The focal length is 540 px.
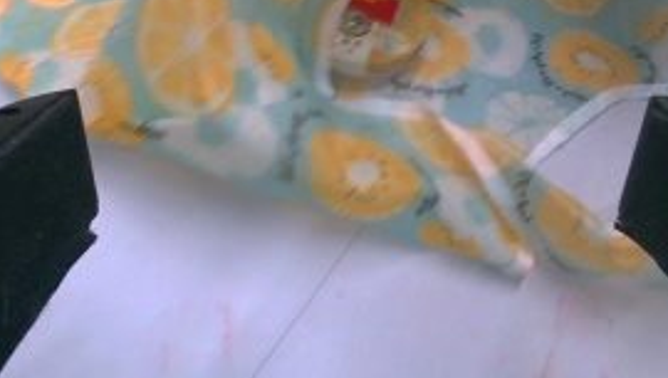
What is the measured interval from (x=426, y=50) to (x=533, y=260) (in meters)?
0.117

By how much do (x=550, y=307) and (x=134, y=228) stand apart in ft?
0.581

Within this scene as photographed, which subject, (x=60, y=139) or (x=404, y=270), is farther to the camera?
(x=404, y=270)

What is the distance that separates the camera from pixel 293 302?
8.45 inches

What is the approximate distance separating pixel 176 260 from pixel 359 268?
0.074 meters

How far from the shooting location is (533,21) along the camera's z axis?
29.6 cm

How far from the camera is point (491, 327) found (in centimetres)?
22.6

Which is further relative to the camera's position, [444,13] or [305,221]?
[444,13]

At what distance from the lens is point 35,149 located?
7.0 centimetres

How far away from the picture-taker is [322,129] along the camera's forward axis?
0.210 meters

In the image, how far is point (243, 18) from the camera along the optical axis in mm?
193

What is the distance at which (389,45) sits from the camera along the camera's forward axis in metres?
0.247

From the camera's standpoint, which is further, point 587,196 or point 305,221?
point 587,196

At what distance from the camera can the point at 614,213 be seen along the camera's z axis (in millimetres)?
255

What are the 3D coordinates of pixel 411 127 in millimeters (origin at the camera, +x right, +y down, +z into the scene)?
(34, -28, 238)

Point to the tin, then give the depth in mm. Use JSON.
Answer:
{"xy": [372, 33], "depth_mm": 247}

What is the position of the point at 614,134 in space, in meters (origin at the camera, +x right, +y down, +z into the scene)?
(0.142, -0.028, 0.273)

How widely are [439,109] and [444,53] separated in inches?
1.45
